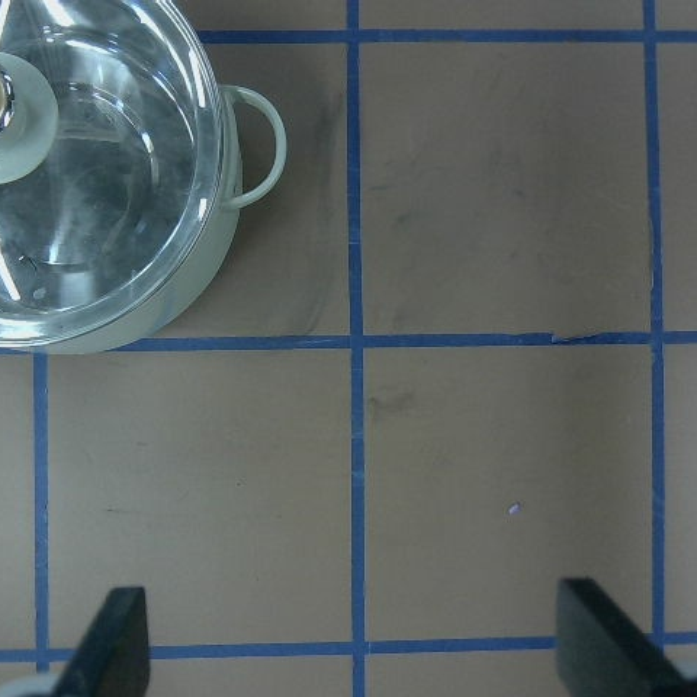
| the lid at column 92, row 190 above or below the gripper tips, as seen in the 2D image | above |
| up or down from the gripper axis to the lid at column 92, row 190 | up |
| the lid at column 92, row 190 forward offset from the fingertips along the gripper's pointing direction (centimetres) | 29 |
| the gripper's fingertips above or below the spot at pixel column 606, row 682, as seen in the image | above |
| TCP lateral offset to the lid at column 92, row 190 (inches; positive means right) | -6 |
